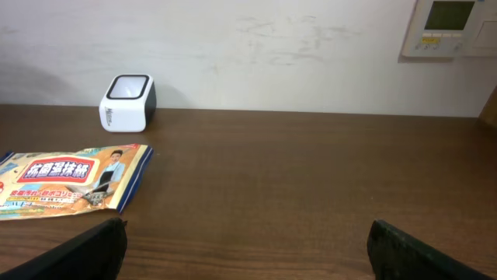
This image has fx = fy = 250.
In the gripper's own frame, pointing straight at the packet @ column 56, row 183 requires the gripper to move down.
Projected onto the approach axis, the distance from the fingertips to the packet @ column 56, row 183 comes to 20 cm.
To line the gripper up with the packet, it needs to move 25 cm to the left.
